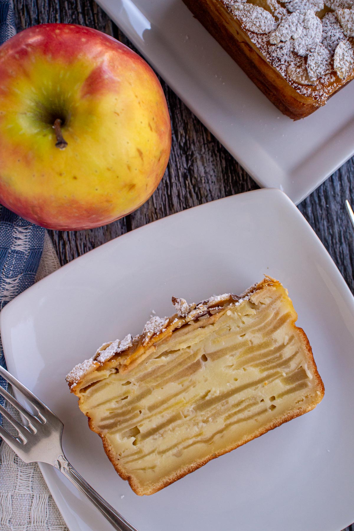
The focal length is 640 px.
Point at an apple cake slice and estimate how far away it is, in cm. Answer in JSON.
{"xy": [198, 383], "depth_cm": 27.3}
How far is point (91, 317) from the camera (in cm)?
29.4
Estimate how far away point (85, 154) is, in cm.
23.8
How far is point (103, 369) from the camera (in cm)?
26.7
